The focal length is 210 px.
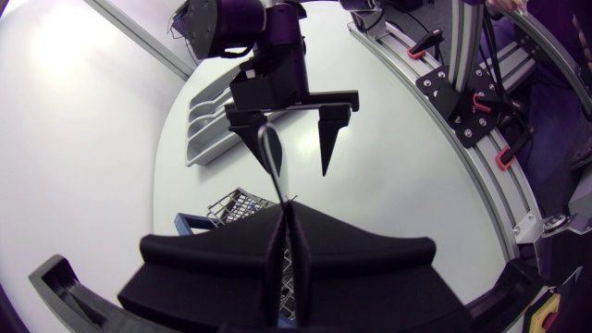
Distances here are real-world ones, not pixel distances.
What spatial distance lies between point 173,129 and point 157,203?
316 millimetres

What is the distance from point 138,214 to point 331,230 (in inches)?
32.00

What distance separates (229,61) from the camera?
0.770 metres

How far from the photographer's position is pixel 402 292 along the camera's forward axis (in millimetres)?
31

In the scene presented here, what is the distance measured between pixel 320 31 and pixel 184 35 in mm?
1176

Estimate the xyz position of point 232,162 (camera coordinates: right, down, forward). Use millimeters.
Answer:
(-141, 30, 529)

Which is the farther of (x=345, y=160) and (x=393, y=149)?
(x=345, y=160)

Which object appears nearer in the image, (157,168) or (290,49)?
(290,49)

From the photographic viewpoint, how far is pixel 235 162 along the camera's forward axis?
20.63 inches

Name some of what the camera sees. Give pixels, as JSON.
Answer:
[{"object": "silver spoon", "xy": [271, 152]}, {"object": "grey drawer organizer", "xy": [208, 120]}]

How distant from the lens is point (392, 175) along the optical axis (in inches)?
12.92

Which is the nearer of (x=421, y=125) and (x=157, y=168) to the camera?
(x=421, y=125)

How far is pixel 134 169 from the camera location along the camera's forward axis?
682 millimetres

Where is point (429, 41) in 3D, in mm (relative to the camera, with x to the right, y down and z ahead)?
(293, -226, 314)

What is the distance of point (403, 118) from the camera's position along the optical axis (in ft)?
1.162

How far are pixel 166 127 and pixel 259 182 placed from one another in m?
0.644

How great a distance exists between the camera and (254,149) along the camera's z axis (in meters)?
0.260

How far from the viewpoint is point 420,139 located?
32.4 cm
